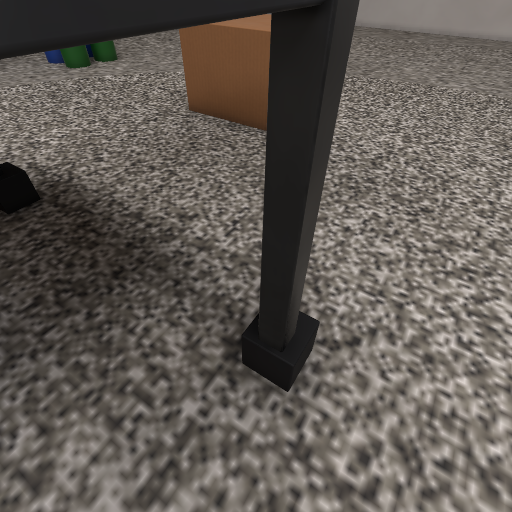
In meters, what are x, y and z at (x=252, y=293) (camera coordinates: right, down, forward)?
(-0.005, 0.052, 0.417)

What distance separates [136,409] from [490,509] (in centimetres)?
32.7

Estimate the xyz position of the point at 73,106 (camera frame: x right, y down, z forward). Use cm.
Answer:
(-56.2, -46.0, 93.3)

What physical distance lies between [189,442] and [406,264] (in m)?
0.378

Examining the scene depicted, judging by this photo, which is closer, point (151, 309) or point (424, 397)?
point (424, 397)

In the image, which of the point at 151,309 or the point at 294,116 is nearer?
the point at 294,116

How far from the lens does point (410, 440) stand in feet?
0.954

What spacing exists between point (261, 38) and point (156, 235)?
0.526m

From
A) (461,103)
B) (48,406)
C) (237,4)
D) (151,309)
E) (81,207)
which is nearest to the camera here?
(237,4)

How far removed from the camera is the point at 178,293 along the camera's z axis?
41.5cm

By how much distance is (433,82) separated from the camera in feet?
3.928

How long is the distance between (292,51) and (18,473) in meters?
0.383

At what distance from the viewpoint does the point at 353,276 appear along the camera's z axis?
44.3cm

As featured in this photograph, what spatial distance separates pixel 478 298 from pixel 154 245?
47.9cm

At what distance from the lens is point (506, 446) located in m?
0.289

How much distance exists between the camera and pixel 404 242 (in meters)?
0.500

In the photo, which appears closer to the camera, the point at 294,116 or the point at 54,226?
the point at 294,116

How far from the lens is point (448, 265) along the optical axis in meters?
0.463

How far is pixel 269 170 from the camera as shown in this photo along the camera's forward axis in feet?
0.562

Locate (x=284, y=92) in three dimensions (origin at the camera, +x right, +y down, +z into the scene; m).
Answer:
(0.013, -0.076, 0.140)

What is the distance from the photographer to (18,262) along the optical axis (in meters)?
0.452

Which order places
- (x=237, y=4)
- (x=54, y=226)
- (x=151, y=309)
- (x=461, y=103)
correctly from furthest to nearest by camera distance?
1. (x=461, y=103)
2. (x=54, y=226)
3. (x=151, y=309)
4. (x=237, y=4)

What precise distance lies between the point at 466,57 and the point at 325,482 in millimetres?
2028
